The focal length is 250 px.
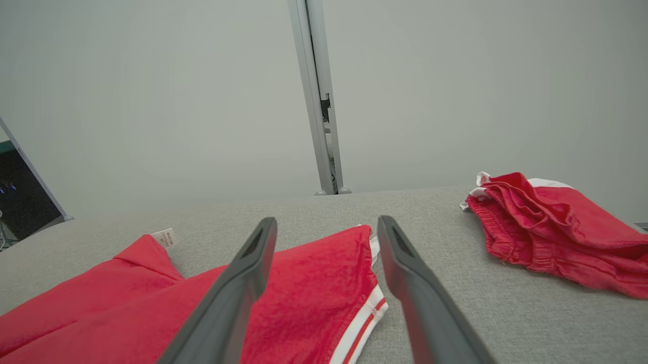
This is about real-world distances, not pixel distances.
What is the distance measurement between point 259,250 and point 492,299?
209mm

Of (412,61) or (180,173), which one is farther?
(180,173)

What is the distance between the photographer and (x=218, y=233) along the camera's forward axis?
34.6cm

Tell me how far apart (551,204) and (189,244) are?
0.403m

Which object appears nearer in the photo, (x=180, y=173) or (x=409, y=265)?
(x=409, y=265)

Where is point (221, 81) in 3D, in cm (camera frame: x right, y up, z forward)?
(-25.1, 25.0, 61.9)

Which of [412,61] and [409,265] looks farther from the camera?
[412,61]

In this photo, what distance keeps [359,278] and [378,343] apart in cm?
4.6

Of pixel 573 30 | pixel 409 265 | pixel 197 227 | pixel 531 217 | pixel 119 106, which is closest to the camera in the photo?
pixel 409 265

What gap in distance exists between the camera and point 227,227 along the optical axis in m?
0.361

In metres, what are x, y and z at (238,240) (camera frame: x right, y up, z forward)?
(-0.108, -0.077, 0.322)

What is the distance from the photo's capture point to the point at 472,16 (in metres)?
0.508

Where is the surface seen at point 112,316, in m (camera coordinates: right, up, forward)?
(-0.160, -0.104, 0.183)

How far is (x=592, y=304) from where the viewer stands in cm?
18.4

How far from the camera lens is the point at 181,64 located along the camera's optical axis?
610 millimetres

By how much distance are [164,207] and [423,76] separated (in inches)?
32.95

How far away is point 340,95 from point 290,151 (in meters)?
0.196

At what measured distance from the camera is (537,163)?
61.7cm

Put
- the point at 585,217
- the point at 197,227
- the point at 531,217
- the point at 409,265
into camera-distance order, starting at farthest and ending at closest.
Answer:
1. the point at 197,227
2. the point at 585,217
3. the point at 531,217
4. the point at 409,265

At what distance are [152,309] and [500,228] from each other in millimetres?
317

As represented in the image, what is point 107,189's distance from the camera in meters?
0.790

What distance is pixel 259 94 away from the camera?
0.624 metres

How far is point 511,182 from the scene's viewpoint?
0.902 feet
